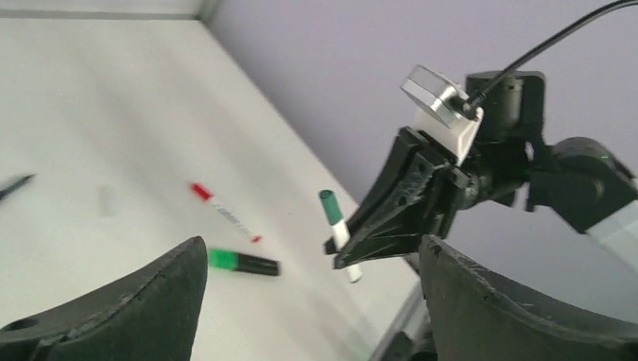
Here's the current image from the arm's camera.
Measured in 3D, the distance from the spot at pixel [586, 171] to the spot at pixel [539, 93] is 7.8 cm.
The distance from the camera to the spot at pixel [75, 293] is 40.9 cm.
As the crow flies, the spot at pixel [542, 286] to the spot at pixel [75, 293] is 74.5 cm.
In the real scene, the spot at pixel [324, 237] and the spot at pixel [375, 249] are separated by 33.2 cm, point to point.
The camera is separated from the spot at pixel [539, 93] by 35.4 cm.
